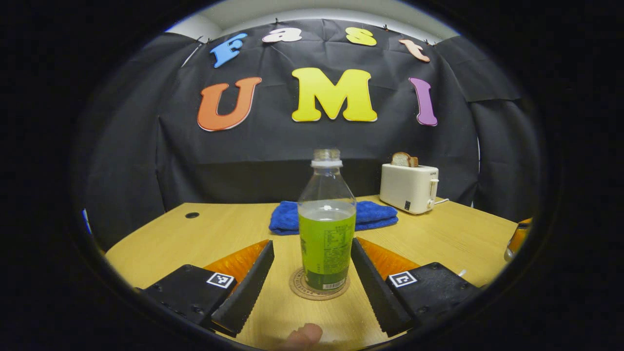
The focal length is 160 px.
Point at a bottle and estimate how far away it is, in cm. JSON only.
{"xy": [325, 204], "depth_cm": 12.7}
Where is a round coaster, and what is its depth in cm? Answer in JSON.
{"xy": [300, 288], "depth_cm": 16.6}
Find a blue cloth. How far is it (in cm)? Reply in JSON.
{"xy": [376, 216], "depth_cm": 34.8}
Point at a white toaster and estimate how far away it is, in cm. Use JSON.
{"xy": [408, 190], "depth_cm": 40.9}
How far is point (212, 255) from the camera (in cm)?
22.0
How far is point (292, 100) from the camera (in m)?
0.502
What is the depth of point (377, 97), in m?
0.523
